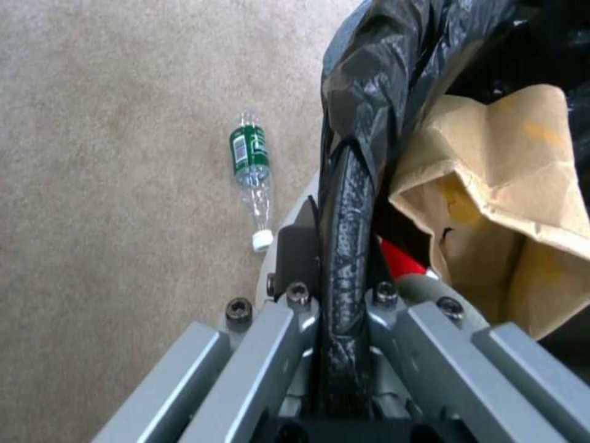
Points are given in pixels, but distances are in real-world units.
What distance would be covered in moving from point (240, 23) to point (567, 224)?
2.148ft

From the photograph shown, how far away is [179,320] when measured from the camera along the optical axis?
408mm

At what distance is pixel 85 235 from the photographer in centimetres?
39.1

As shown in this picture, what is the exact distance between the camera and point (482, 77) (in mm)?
164

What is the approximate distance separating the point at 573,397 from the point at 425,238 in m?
0.093

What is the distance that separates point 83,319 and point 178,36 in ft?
1.321

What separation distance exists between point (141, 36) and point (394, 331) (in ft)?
1.947

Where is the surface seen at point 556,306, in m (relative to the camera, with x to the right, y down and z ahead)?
(0.117, 0.028, 0.132)

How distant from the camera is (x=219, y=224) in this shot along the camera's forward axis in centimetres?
47.7

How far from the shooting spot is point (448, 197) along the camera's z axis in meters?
0.139

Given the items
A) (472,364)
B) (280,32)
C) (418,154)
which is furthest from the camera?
(280,32)

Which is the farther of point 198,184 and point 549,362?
point 198,184

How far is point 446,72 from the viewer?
0.103 m

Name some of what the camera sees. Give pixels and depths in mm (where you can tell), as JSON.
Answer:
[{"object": "black bag", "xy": [368, 91]}, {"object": "green label", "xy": [249, 148], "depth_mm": 476}]

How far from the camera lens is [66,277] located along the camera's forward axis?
36.8cm

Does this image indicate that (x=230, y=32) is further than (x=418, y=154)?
Yes

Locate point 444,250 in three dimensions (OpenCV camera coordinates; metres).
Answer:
(0.078, 0.011, 0.153)

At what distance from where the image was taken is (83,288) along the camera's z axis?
0.373m
